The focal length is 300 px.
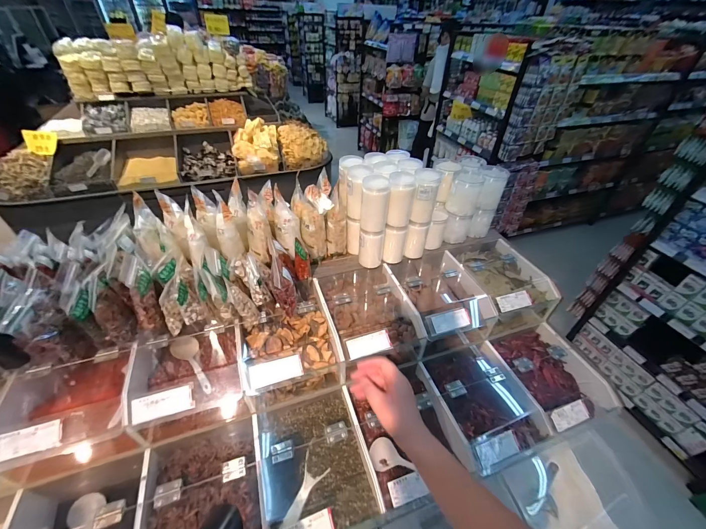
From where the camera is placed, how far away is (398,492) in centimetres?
54.7

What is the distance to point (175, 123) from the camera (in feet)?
7.48

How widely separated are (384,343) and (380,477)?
251mm

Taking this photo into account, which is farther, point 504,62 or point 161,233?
point 504,62

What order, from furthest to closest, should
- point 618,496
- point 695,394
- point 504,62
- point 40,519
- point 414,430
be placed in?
point 504,62
point 695,394
point 618,496
point 40,519
point 414,430

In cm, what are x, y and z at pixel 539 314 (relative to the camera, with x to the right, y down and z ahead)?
(51.4, 13.9, 82.8)

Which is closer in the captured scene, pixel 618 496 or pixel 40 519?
pixel 40 519

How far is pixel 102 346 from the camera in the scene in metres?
0.60

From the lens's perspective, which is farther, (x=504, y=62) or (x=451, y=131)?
(x=451, y=131)

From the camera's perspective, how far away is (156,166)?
2.17 m

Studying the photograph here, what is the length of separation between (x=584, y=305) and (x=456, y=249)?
141.1cm

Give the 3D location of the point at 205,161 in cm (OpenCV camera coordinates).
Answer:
(-112.4, -78.7, 228.5)

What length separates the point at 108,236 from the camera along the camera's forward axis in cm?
66.0

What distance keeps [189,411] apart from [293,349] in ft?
0.73

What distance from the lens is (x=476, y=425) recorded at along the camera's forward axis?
2.182ft

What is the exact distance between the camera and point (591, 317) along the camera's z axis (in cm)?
175.1

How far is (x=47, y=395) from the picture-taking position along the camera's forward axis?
60.0 centimetres

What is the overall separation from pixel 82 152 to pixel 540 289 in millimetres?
2906

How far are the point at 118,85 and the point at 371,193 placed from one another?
98.65 inches

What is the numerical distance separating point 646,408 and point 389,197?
6.549ft

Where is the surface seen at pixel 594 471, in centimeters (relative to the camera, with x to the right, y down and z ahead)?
(64.4, 55.0, 79.8)

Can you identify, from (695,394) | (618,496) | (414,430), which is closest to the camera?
(414,430)

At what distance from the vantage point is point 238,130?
2.37 metres
